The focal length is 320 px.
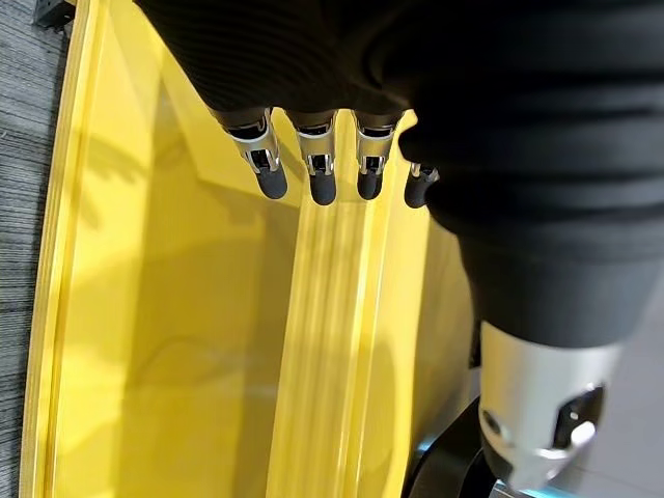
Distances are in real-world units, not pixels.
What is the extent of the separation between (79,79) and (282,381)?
0.44 m

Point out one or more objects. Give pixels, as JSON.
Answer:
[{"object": "yellow shelf board", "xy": [208, 342]}]

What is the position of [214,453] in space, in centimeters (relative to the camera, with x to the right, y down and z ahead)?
(-17.9, 26.7, 46.8)

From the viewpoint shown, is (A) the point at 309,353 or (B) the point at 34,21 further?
(B) the point at 34,21

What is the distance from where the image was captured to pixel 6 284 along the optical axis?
412 mm

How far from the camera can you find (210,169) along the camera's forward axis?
48.7 centimetres

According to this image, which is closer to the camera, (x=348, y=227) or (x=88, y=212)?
(x=348, y=227)

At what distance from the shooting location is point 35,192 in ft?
1.44

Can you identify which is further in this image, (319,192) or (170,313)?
(170,313)

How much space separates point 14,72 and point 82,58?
136 mm

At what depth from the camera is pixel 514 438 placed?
7.1cm

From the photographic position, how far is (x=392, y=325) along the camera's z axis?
18.0 cm

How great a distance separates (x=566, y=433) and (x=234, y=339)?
19.09 inches

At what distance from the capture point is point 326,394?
160 mm

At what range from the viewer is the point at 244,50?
0.07 metres

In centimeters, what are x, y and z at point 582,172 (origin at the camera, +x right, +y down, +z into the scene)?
(3.3, -1.3, 4.5)

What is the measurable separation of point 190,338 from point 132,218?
17.5 cm

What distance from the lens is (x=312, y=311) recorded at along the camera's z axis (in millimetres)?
168
